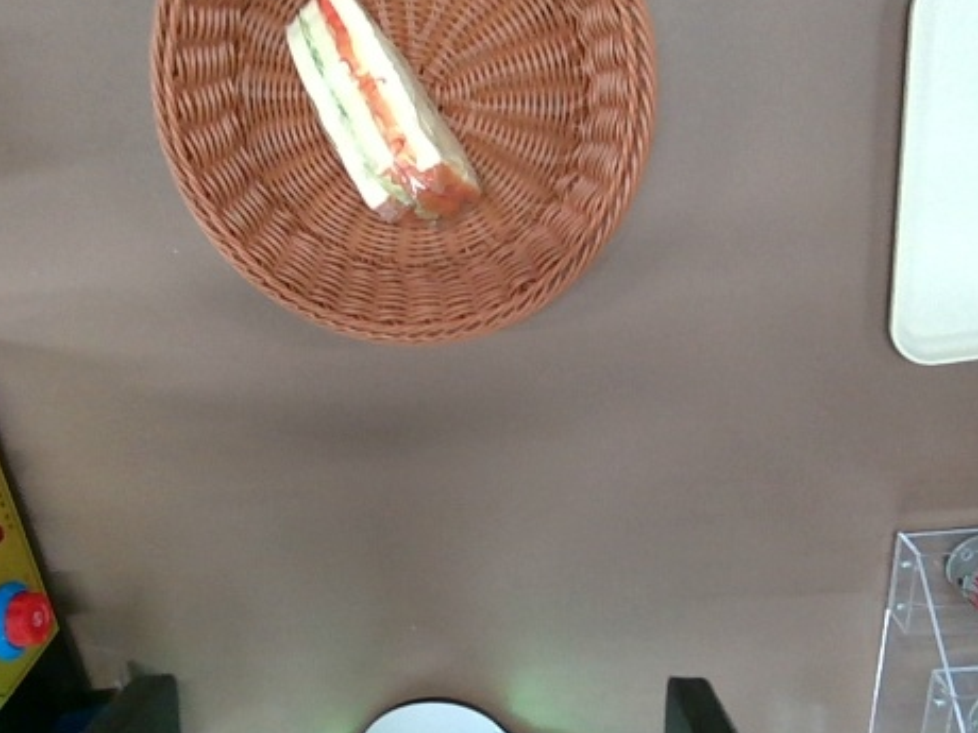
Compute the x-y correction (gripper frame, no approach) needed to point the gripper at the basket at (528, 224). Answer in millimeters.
To center the basket at (528, 224) on the tool axis, the gripper moves 39 mm to the right and 120 mm up.
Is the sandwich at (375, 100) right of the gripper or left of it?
Pretty sure it's left.
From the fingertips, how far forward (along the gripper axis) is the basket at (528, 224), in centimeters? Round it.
41 cm in the pointing direction.
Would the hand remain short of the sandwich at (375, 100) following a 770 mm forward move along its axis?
No
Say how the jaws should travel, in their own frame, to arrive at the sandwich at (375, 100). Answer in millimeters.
Go 48 mm to the left, 177 mm up and 308 mm forward.
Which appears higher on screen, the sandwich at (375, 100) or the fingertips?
The sandwich at (375, 100) is higher in the picture.
